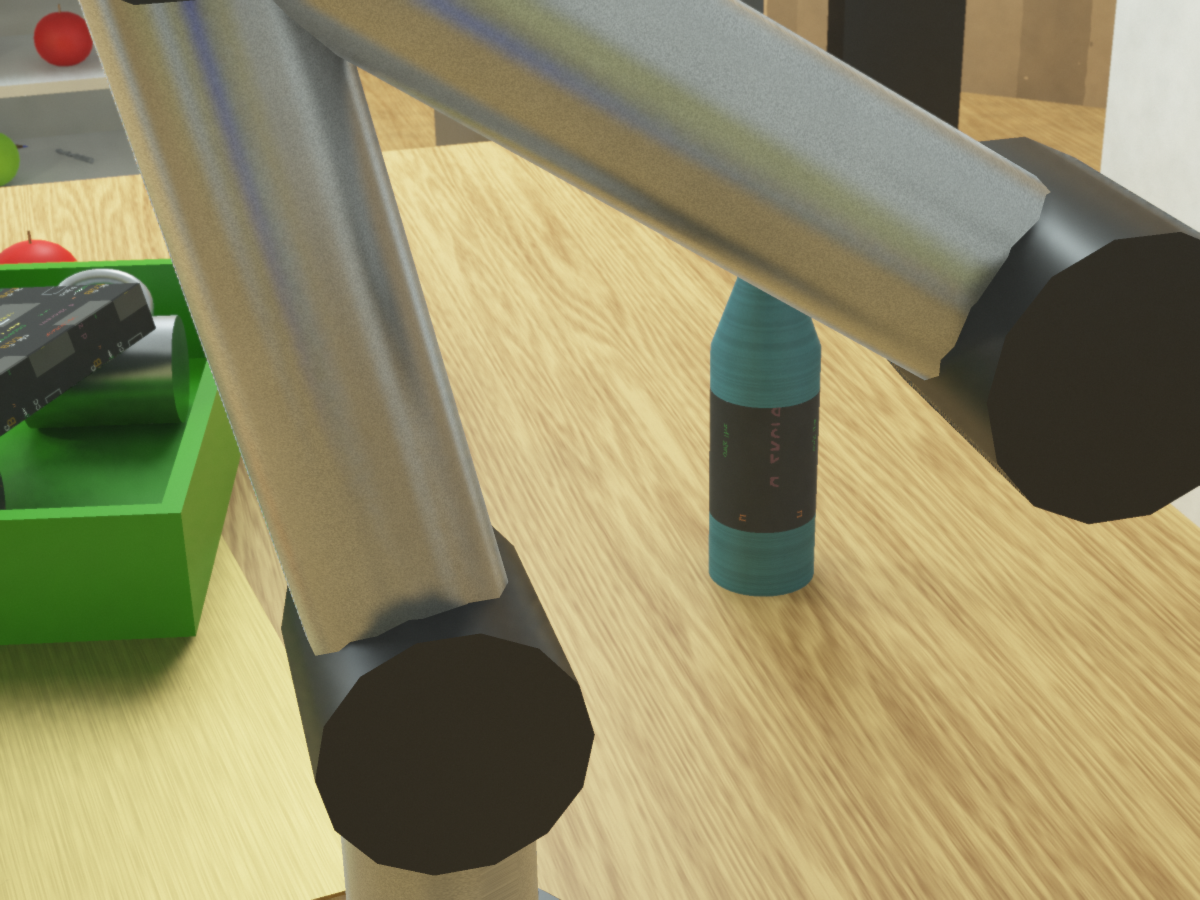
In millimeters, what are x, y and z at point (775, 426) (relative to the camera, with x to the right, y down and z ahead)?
(94, -13, 1044)

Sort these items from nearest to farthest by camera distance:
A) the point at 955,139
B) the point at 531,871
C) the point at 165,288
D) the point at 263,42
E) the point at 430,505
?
1. the point at 263,42
2. the point at 955,139
3. the point at 430,505
4. the point at 531,871
5. the point at 165,288

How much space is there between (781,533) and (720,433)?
66mm

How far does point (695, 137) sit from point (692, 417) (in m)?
0.743

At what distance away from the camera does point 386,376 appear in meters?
0.616

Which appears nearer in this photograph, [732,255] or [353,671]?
[732,255]

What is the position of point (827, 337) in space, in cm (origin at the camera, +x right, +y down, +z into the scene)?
(16.6, -8.2, 143.2)

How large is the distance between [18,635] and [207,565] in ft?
0.366

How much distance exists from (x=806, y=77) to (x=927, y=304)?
3.07 inches

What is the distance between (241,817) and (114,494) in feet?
1.173

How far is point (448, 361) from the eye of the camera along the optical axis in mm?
1403

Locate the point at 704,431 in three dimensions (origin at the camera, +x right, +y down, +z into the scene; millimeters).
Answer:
(69, -12, 1288)

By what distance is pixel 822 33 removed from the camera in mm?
4501

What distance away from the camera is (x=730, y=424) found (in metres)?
1.052

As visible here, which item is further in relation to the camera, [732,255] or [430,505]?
[430,505]

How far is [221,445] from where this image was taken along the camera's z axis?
117.8 cm

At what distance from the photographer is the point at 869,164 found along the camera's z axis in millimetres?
580

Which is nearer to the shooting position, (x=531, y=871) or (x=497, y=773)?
(x=497, y=773)

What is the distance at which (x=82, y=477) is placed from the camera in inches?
48.38

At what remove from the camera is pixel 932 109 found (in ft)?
10.023

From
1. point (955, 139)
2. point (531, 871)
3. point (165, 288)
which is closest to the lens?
point (955, 139)

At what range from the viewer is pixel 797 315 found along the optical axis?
1.033 meters

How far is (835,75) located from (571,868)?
0.421 metres
